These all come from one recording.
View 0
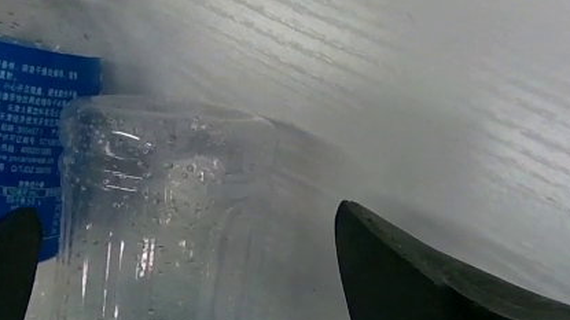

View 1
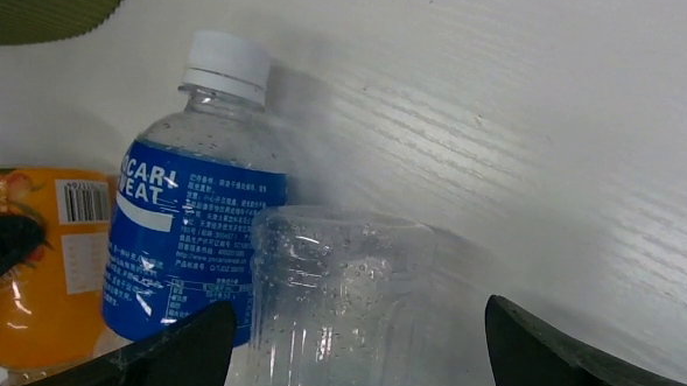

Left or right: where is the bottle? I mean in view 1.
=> Left
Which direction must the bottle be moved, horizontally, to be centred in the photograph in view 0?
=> Right
